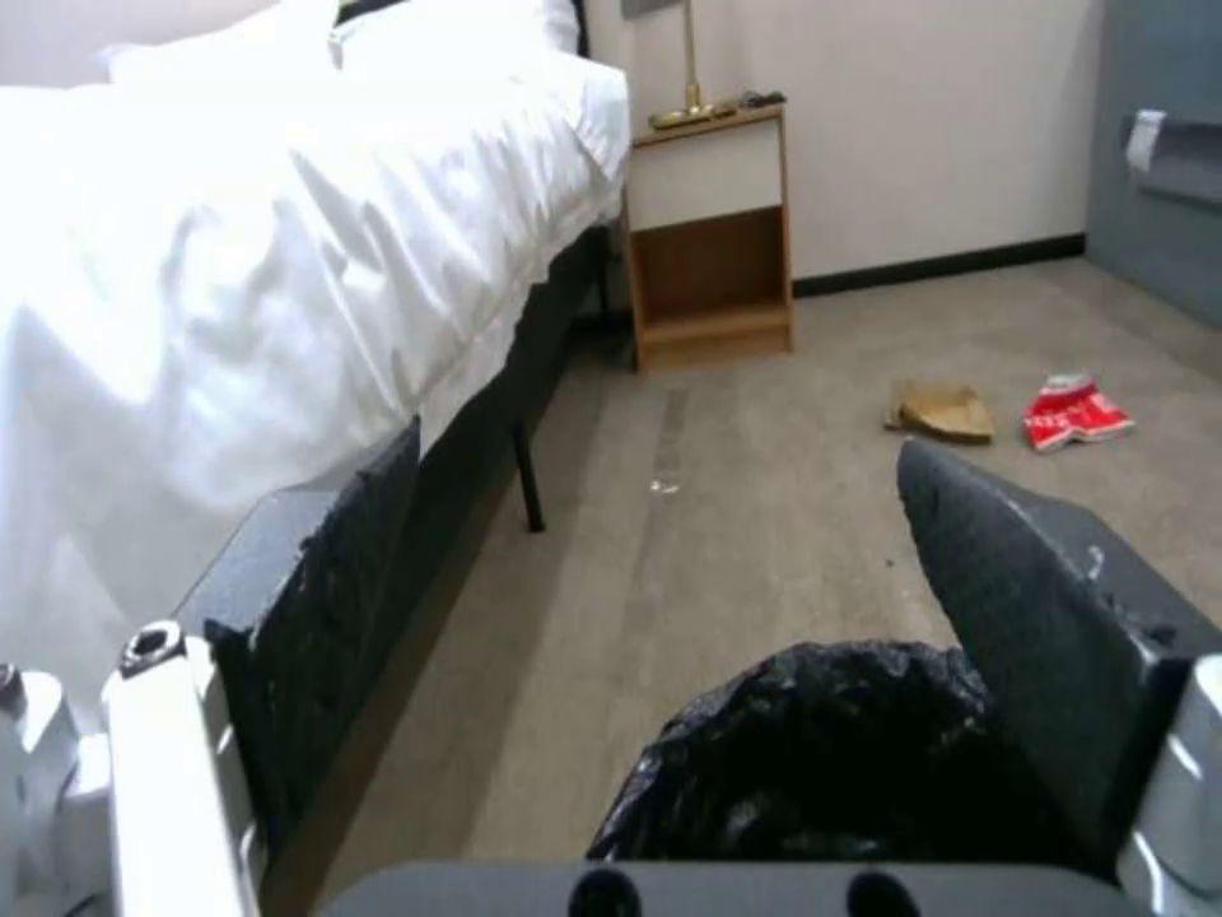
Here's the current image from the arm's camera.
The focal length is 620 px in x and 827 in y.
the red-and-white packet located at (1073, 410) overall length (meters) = 0.149
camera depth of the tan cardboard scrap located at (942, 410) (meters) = 1.092
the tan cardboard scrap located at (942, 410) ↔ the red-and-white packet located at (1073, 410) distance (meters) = 0.200
